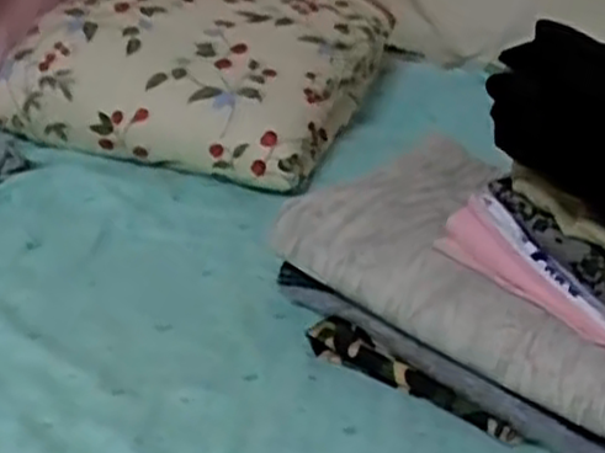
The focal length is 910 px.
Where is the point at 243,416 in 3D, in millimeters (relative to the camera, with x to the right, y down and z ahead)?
(-51, 167, 810)

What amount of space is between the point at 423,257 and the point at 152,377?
0.909 feet

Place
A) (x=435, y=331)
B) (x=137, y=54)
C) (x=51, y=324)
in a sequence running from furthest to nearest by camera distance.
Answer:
(x=137, y=54)
(x=51, y=324)
(x=435, y=331)

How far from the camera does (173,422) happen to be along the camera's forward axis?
0.795 metres

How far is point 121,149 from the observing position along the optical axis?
1282mm

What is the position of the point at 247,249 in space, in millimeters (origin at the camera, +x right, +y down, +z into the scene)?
(-66, 27, 1094)

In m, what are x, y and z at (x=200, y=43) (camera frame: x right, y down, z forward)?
(-0.145, -0.261, 1.293)

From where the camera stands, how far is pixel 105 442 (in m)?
0.765

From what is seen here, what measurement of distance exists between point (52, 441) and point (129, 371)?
0.373 feet

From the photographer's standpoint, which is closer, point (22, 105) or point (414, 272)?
point (414, 272)

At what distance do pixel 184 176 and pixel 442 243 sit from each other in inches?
20.16

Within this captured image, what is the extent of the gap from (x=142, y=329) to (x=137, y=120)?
1.332ft

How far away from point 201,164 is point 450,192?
0.376 meters

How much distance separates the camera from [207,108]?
121.8 centimetres

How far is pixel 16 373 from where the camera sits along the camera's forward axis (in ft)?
2.822

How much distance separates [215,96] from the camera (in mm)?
1216

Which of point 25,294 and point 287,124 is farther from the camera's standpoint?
point 287,124

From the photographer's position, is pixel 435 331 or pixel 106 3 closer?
pixel 435 331

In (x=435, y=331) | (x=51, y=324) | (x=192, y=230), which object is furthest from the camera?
(x=192, y=230)

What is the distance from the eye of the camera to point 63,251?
108.6cm

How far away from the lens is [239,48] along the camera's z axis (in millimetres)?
1309

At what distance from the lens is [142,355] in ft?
2.941

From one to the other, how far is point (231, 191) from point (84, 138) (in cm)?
22.7
